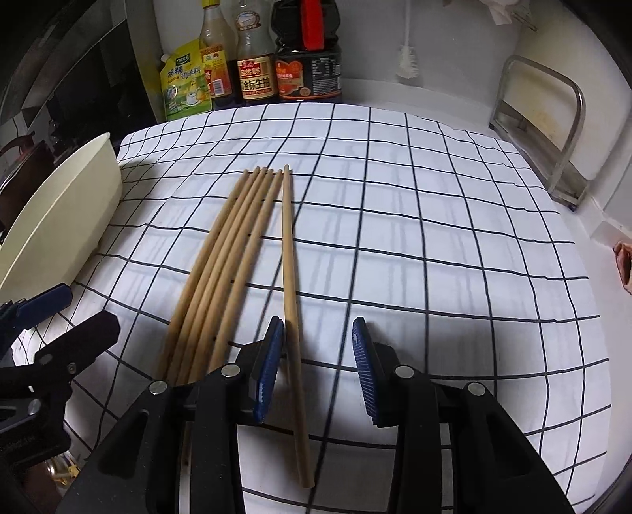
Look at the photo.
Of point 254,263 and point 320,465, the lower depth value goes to point 320,465.
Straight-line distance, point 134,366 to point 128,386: 1.5 cm.
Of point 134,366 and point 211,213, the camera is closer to point 134,366.
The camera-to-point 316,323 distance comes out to 13.3 cm.
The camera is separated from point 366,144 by 23.8 cm.
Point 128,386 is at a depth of 10.8 cm.
